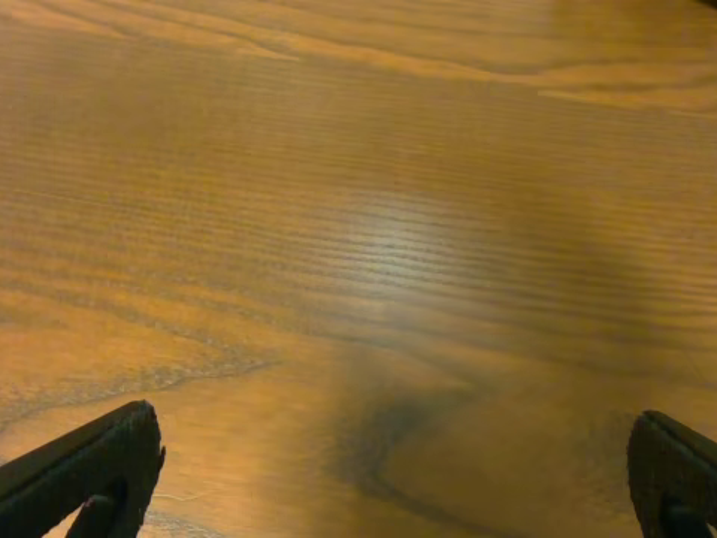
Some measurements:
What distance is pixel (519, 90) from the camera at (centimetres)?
27.5
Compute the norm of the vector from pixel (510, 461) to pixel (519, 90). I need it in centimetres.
20.5
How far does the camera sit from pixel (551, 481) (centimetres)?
17.2
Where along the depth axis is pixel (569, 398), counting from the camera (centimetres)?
18.7
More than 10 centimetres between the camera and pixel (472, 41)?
Yes
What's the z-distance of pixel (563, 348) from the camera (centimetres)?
19.7
